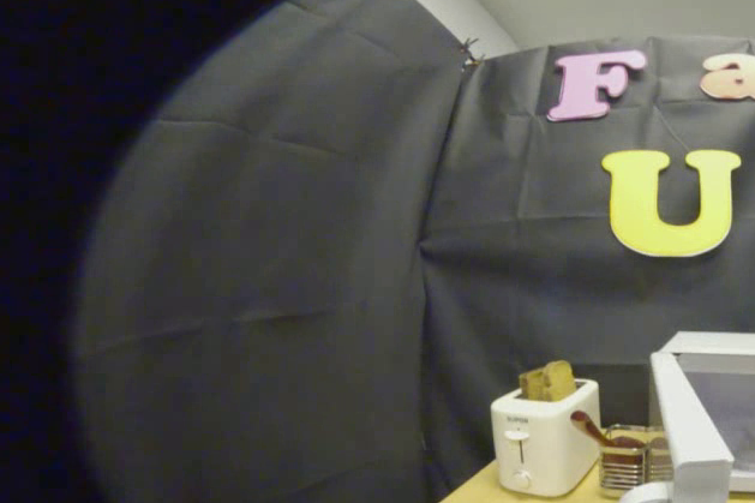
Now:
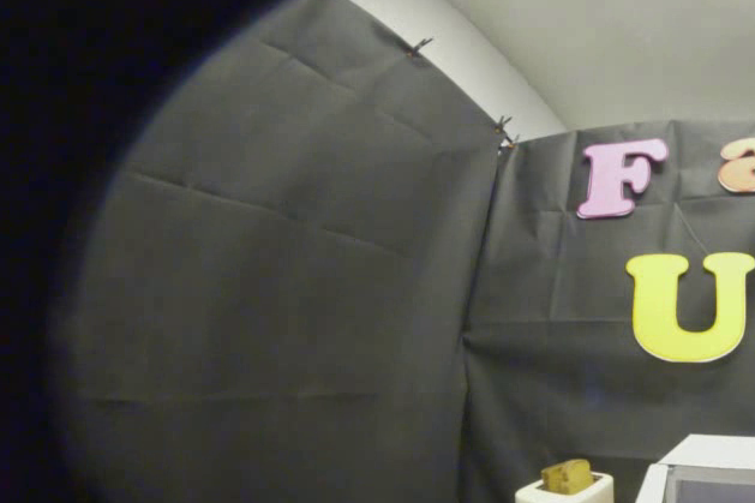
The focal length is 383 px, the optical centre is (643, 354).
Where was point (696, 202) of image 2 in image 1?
[677, 105]
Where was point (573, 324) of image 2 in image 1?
[543, 222]
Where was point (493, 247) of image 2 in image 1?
[455, 154]
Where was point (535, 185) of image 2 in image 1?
[502, 94]
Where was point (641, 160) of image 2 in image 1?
[618, 68]
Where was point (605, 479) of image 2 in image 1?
[589, 385]
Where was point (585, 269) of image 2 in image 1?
[556, 168]
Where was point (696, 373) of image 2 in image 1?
[678, 272]
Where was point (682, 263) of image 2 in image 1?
[663, 159]
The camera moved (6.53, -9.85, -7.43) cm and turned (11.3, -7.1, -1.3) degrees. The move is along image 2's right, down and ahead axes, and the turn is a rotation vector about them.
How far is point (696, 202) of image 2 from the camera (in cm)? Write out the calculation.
Match in image 1: (677, 105)
Lens distortion: too large to triangulate
Estimated depth ≈ 105.1 cm
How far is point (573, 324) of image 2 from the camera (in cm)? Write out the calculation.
Match in image 1: (543, 222)
Lens distortion: too large to triangulate
Estimated depth ≈ 104.7 cm
